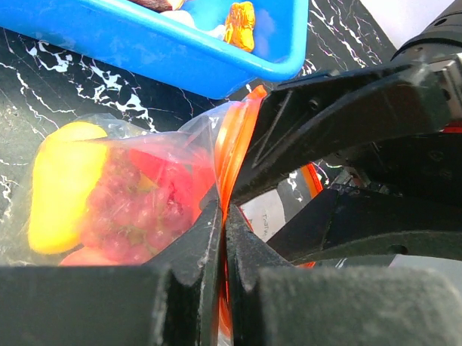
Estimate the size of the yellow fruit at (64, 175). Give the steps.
Actual span ~ 11.5 cm
Opposite edges: (40, 253), (82, 122)
Apparent span = sqrt((82 - 40)**2 + (253 - 122)**2) = 138 px
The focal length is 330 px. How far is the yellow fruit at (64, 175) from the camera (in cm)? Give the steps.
Distance = focal length * actual span / apparent span = 330 * 11.5 / 138 = 27.5 cm
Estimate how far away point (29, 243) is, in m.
0.267
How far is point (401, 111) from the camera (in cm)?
10.8
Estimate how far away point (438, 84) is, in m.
0.101
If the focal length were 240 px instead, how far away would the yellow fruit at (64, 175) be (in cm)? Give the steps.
Distance = focal length * actual span / apparent span = 240 * 11.5 / 138 = 20.0 cm
